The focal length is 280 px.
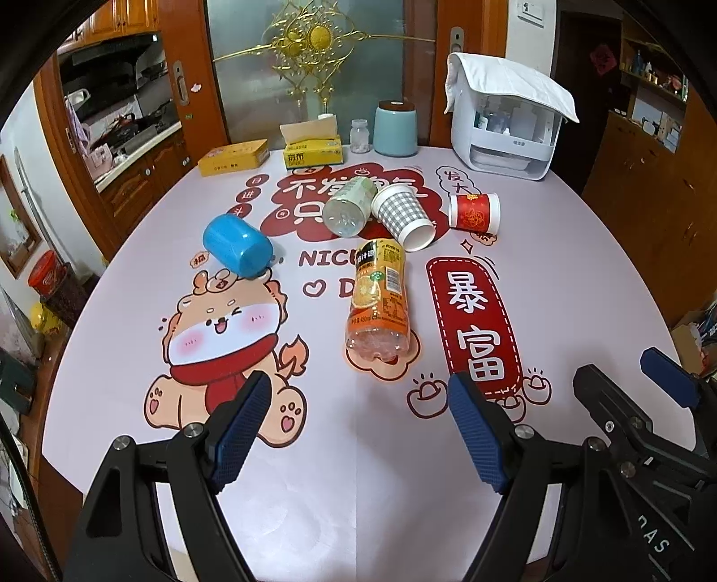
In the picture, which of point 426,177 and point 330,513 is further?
point 426,177

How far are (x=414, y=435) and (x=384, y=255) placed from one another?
187mm

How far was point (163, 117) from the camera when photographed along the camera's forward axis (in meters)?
1.249

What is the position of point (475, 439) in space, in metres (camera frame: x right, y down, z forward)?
(0.042, 0.048, 0.082)

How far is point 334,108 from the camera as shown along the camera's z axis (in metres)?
0.619

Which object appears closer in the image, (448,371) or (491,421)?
(491,421)

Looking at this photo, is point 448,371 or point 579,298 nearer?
point 448,371

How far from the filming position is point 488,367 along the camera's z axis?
27.2 cm

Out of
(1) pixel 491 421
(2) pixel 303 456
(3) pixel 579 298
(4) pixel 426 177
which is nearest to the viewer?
(1) pixel 491 421

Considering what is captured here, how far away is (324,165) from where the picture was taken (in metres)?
0.579

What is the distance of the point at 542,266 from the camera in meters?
0.369

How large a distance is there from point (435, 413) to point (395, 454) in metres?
0.056

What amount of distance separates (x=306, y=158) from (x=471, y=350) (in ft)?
1.717

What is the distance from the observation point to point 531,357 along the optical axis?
0.903 feet

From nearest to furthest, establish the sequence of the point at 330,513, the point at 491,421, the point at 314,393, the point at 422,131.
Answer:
the point at 491,421, the point at 330,513, the point at 314,393, the point at 422,131

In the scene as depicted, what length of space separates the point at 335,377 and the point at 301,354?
46mm

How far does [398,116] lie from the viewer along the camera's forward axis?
520mm

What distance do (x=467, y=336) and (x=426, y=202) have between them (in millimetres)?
282

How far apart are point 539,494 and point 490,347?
26.6 centimetres

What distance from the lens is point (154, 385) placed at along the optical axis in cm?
26.0

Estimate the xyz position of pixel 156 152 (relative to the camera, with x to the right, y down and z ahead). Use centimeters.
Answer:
(-122.5, -92.7, 116.3)

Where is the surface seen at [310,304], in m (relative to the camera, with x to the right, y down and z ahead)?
(-0.055, 0.001, 0.331)

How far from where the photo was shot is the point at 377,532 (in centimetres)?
17.7
